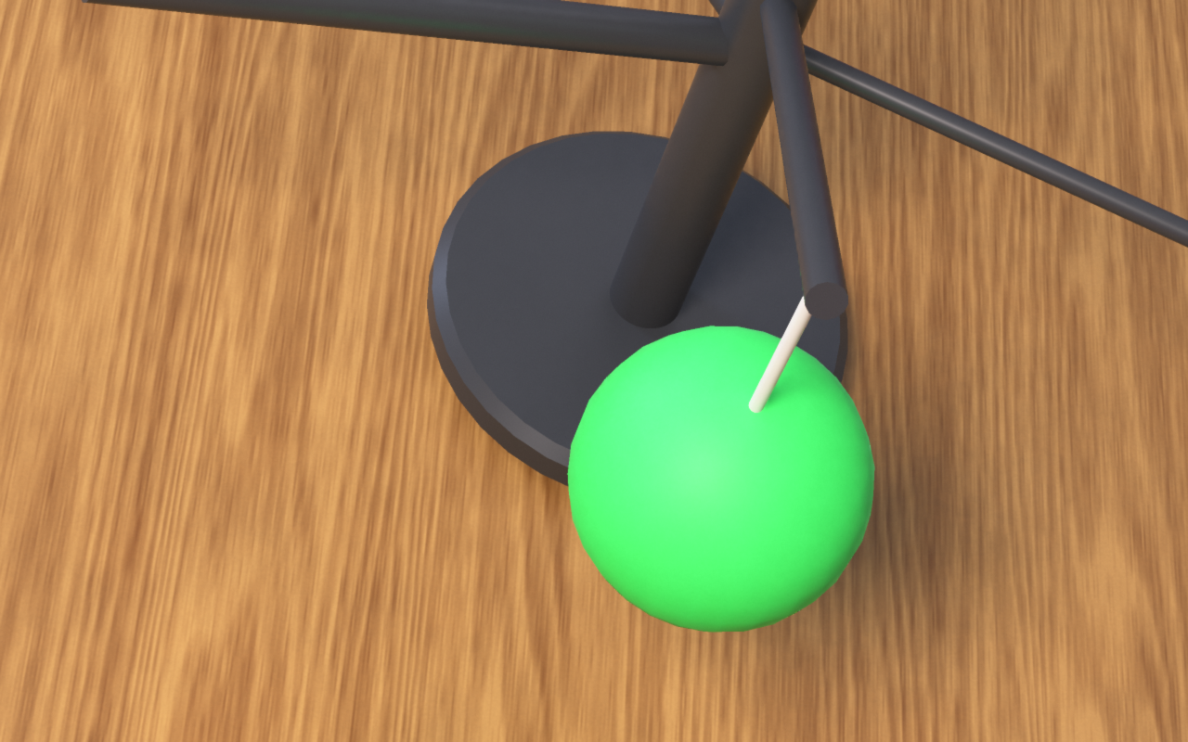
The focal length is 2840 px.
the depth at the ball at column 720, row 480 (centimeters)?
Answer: 55.0 centimetres.
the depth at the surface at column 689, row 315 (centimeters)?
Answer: 72.3 centimetres.
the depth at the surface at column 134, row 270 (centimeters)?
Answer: 71.1 centimetres.
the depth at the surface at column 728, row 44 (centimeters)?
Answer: 62.8 centimetres.
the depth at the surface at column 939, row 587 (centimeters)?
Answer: 71.3 centimetres.
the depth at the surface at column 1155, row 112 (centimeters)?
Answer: 81.3 centimetres.
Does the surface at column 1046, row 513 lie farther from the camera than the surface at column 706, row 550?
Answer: Yes.
